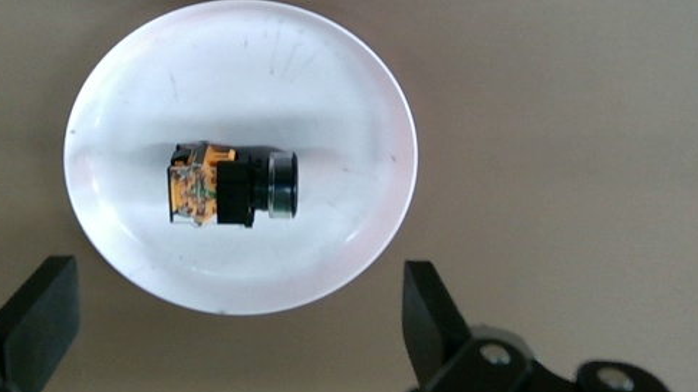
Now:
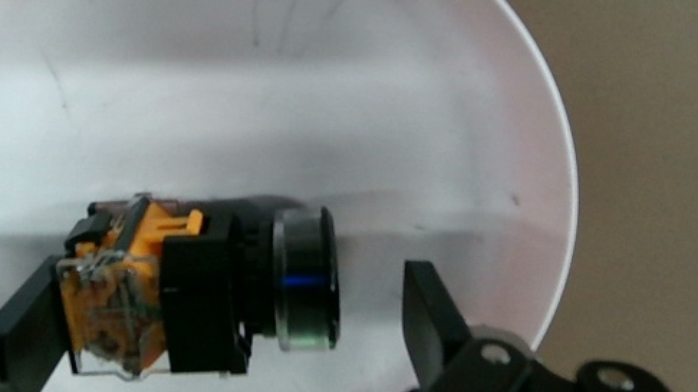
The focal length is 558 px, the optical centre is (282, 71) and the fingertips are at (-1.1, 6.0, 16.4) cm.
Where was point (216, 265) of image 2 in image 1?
[241, 175]
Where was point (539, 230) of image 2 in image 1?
[402, 173]
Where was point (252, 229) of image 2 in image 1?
[258, 160]
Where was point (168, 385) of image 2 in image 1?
[214, 230]
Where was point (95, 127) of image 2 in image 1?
[188, 105]
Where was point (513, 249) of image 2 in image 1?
[390, 182]
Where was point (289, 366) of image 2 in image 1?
[271, 225]
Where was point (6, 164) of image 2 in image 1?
[140, 121]
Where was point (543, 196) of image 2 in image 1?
[405, 157]
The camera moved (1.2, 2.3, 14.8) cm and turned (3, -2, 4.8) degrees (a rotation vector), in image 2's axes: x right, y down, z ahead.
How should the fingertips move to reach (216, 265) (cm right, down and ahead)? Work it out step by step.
In image 1: (241, 175)
Lens distortion: small
Corrected for the turn = (241, 175) rotated by (-3, 2, -4.8) degrees = (270, 208)
Disparity in y = 208 - 265 = -57 px
Pixels from centre = 208 - 71 = 137 px
Depth = (focal length × move down - pixels from centre × move ahead) / disparity = (558 × 2.3 - 137 × 14.8) / (-57) = (1283.4 - 2027.6) / (-57) = -744.2 / (-57) = 13.1 cm
Right of the camera = (x - centre x) × depth / focal length = (216 - 282) × 13.1 / 558 = -1.5 cm
Down from the camera = (y - centre y) × depth / focal length = (265 - 71) × 13.1 / 558 = 4.6 cm
Offset = (right, down, depth) - fingertips = (-1.5, 4.6, 13.1) - (-1.1, 6.0, 16.4) = (-0.4, -1.4, -3.3) cm
If I closed now, would that point be between the fingertips? maybe
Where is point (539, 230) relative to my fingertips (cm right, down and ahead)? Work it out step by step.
In image 1: (402, 173)
Lens distortion: small
Corrected for the turn = (402, 173) rotated by (-3, 2, -4.8) degrees = (433, 193)
Disparity in x = 433 - 539 = -106 px
Pixels from centre = 433 - 282 = 151 px
Depth = (focal length × move right - pixels from centre × move ahead) / disparity = (558 × 1.2 - 151 × 14.8) / (-106) = (669.6 - 2234.8) / (-106) = -1565.2 / (-106) = 14.8 cm
Right of the camera = (x - centre x) × depth / focal length = (539 - 282) × 14.8 / 558 = 6.8 cm
Down from the camera = (y - centre y) × depth / focal length = (230 - 71) × 14.8 / 558 = 4.2 cm
Offset = (right, down, depth) - fingertips = (6.8, 4.2, 14.8) - (-1.1, 6.0, 16.4) = (7.9, -1.8, -1.6) cm
If I closed now, would that point be between the fingertips? no
